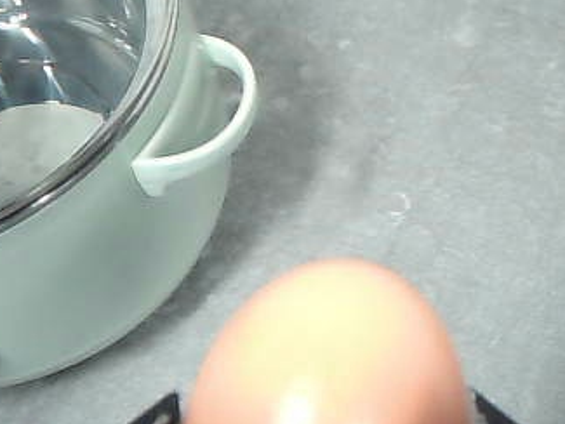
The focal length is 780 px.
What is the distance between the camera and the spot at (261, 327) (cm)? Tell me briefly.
The spot at (261, 327) appears at a camera distance of 10.7 cm.
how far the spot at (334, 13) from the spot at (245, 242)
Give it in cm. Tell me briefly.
A string stretched from the spot at (334, 13) to the spot at (245, 242) would measure 17.8 cm.
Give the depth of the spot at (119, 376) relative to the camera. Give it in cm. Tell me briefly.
The range from the camera to the spot at (119, 376) is 40.2 cm.
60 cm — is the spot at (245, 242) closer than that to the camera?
yep
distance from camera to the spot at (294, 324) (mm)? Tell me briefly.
Looking through the camera, the spot at (294, 324) is about 105 mm away.
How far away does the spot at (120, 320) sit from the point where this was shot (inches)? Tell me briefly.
The range from the camera to the spot at (120, 320) is 14.8 in.
